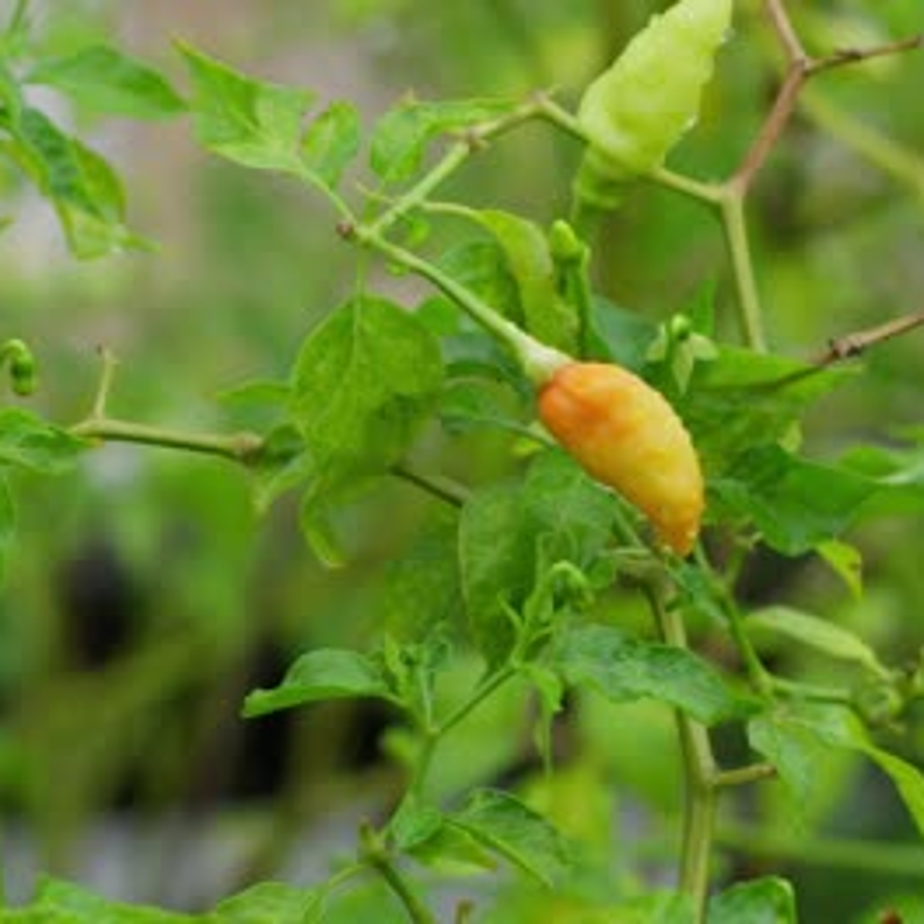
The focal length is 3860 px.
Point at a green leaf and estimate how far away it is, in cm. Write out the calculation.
Location: (358, 400)
Edges: (316, 547), (390, 302)
Size in the image = √((390 − 316)² + (547 − 302)²) = 256 px
Real size ≈ 3.8 cm
Depth = focal length × real size / size in the image = 3860 × 3.8 / 256 = 57.3 cm
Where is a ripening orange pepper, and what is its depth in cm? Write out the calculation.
Location: (628, 446)
Edges: (561, 369), (698, 530)
Size in the image = √((698 − 561)² + (530 − 369)²) = 211 px
Real size ≈ 3.0 cm
Depth = focal length × real size / size in the image = 3860 × 3.0 / 211 = 54.9 cm
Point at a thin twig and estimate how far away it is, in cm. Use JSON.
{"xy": [901, 323], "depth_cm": 57.9}
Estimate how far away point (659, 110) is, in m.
0.604
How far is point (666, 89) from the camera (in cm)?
60.2
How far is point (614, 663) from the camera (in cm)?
55.6
